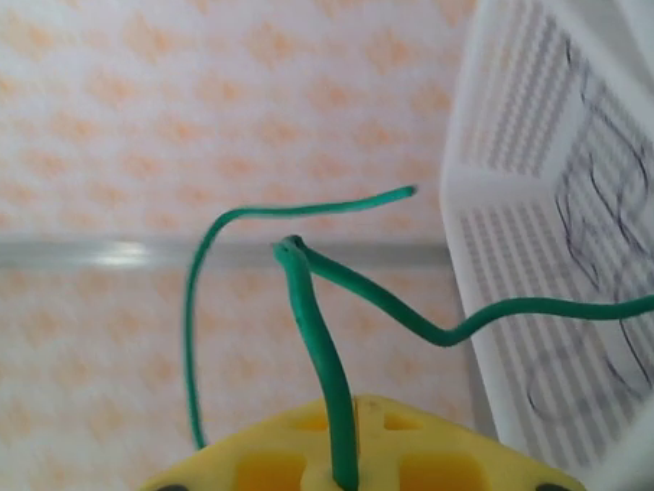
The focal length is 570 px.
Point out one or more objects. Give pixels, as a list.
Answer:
- teal-green cable [325,344]

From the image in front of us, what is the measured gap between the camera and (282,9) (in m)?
0.539

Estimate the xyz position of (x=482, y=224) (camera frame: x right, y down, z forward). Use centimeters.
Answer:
(14.8, -2.0, 52.7)

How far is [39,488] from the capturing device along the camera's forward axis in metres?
0.786

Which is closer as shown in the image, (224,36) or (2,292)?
(224,36)

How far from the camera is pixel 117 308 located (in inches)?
35.76

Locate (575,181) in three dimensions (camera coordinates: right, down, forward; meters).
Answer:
(0.218, -0.056, 0.480)

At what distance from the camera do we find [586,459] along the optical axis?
368mm

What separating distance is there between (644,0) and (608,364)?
0.276 m

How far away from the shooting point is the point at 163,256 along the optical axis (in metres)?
0.939

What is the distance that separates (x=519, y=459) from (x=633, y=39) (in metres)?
0.251

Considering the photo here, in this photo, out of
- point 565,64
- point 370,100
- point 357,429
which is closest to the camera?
point 357,429

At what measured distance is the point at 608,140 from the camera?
0.425m

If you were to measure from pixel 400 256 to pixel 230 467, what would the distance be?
2.912 ft

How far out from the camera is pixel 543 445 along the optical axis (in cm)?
38.0

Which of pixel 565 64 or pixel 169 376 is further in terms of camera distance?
pixel 169 376

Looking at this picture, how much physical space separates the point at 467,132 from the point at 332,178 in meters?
0.298

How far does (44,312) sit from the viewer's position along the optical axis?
0.902 metres
